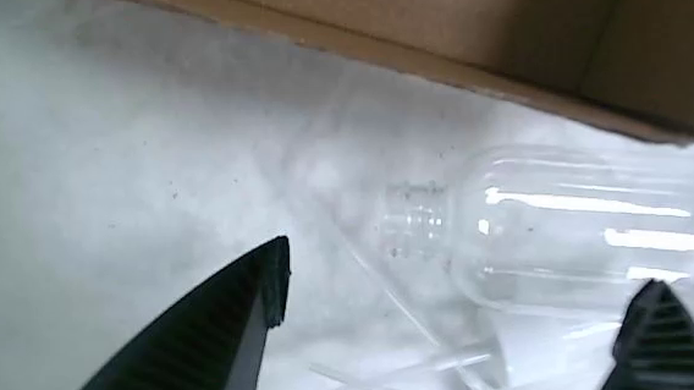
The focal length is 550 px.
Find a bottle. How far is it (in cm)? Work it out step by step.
Position in the image: (545, 230)
Endpoints: (542, 313), (551, 148)
Apparent size = sqrt((551 - 542)^2 + (313 - 148)^2) = 165 px
Physical size: about 4.9 cm
Depth = focal length * physical size / apparent size = 550 * 4.9 / 165 = 16.3 cm
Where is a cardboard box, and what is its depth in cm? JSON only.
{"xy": [569, 10], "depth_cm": 14.5}
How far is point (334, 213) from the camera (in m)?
0.162
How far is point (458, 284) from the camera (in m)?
0.164
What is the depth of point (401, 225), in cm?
16.1
